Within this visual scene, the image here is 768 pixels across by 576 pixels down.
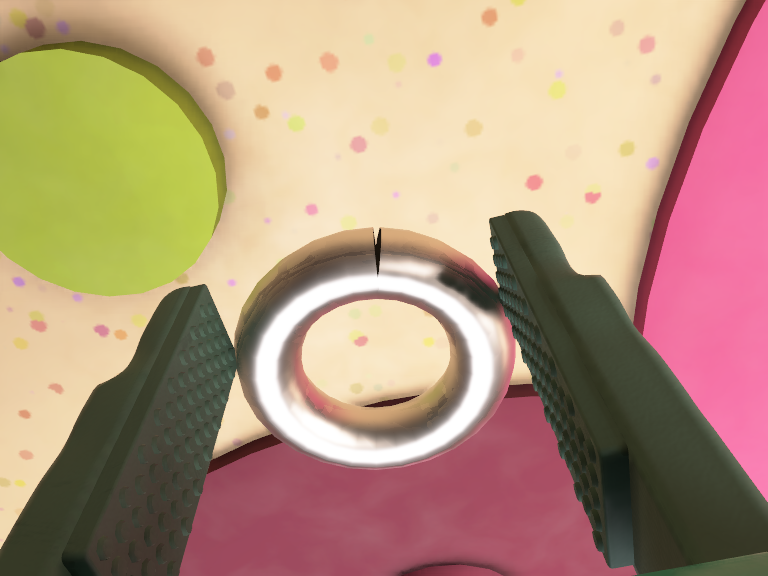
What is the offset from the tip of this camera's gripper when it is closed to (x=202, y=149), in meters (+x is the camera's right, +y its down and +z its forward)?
(-0.076, -0.060, 0.134)

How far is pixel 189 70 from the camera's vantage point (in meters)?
0.284

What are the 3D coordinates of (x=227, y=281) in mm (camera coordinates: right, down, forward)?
(-86, -4, 340)

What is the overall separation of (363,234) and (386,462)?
6.1 cm

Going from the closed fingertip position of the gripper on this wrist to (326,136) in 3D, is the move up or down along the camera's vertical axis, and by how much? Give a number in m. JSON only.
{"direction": "up", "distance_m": 0.071}

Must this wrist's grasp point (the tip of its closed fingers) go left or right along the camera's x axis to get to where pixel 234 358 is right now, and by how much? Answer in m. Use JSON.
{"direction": "left", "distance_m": 0.028}

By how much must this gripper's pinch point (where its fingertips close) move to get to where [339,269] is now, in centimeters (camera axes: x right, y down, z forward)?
(-0.3, -0.1, -1.7)

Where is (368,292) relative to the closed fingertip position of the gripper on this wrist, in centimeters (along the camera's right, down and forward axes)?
(0.3, 0.4, -1.4)

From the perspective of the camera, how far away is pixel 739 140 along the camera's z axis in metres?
0.290

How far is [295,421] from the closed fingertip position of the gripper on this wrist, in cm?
3.8

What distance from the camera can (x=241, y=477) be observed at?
393mm

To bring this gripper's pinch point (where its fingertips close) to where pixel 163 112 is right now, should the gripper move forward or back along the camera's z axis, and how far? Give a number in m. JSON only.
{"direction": "forward", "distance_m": 0.125}

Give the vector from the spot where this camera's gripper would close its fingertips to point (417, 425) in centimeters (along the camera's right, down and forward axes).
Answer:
(1.5, 3.7, 0.8)

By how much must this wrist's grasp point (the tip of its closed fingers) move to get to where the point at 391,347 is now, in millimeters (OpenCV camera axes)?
(11, 38, 220)

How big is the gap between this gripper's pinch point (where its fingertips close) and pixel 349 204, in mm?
179

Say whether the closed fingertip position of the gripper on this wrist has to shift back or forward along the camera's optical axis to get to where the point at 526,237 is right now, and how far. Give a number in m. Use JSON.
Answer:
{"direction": "back", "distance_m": 0.028}

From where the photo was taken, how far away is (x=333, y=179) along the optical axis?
313mm

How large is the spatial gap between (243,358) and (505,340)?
0.060 meters

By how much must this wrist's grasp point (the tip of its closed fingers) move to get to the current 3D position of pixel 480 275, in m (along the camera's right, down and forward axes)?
(0.028, 0.000, -0.010)

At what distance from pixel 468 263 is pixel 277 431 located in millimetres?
62
